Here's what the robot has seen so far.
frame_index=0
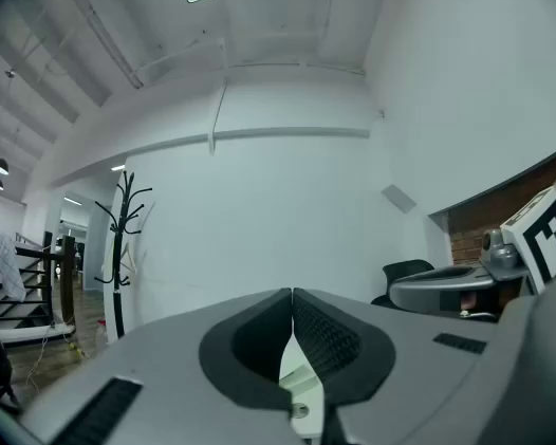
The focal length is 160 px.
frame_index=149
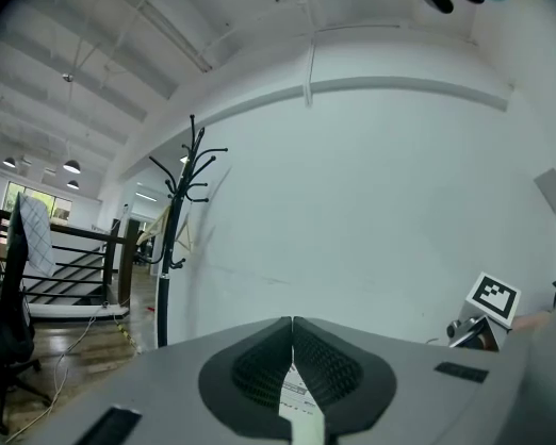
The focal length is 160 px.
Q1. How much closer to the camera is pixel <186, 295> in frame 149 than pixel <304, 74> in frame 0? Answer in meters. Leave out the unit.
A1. 0.36

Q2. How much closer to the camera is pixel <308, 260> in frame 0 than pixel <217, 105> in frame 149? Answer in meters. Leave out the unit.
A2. 0.27

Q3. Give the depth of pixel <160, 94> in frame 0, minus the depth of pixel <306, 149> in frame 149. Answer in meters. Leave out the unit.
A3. 0.61

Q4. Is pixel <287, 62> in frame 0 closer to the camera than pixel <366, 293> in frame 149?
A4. No

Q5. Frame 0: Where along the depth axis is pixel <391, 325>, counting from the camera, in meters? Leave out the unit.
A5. 0.06

